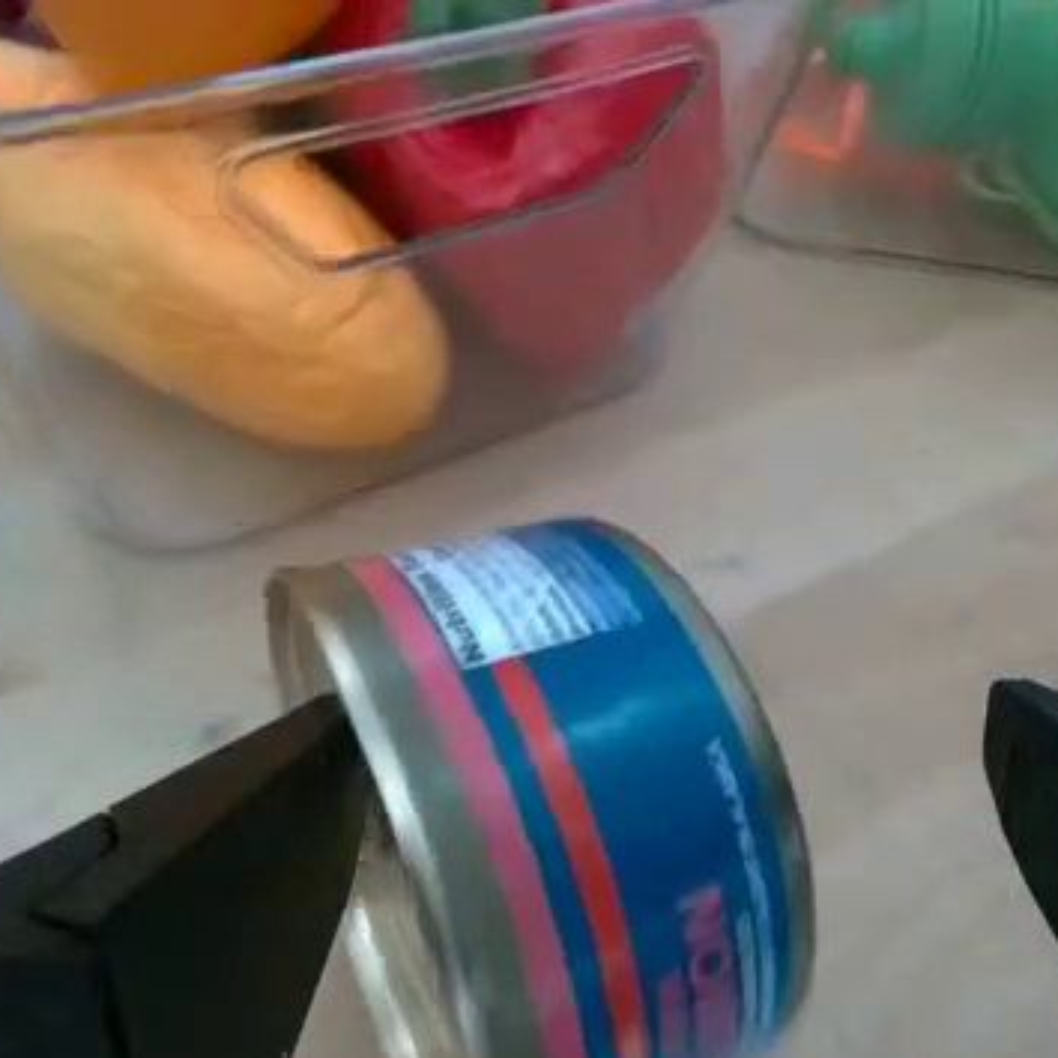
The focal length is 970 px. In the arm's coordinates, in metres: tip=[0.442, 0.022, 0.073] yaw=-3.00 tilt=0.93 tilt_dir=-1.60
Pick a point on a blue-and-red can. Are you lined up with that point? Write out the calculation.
Blue-and-red can: at (542, 784)
Spot straight below the gripper: (674, 717)
Error right in the picture ≈ -0.016 m
Error up in the picture ≈ -0.012 m
Picture right, in the arm's axes = (cos(yaw), sin(yaw)) = (cos(-3.00), sin(-3.00)) = (-0.990, -0.141)
Picture up, in the arm's axes = (-sin(yaw), cos(yaw)) = (0.141, -0.990)
Move = error right × picture right + error up × picture up = -0.016 × (-0.990, -0.141) + (-0.012) × (0.141, -0.990) = (0.014, 0.014) m
Target = tip + move = (0.442, 0.022) + (0.014, 0.014) = (0.456, 0.036) m
Length of the move = √(0.014² + 0.014²) = 0.01980 m
Lined up (within 0.02 m)? 0.01980 < 0.02, so yes
